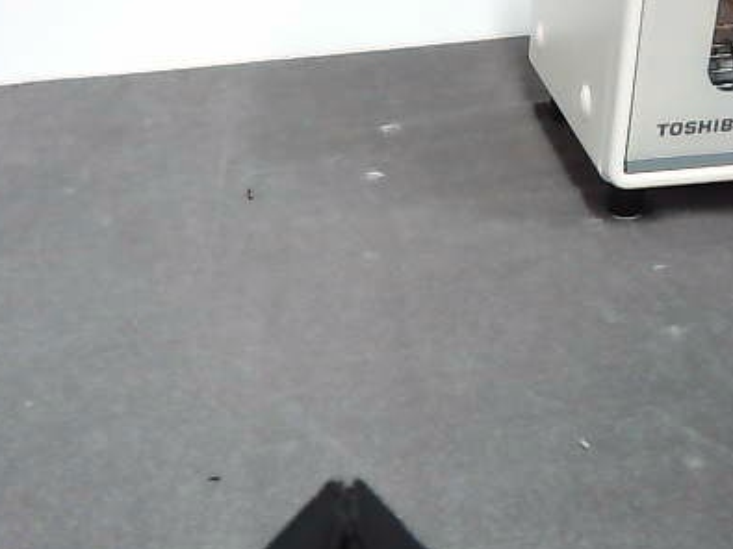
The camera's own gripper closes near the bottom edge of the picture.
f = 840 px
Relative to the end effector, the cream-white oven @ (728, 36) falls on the right.
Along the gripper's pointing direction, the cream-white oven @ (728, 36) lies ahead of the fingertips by 289mm.
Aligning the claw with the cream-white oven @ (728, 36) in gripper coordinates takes 167mm right and 66mm up.
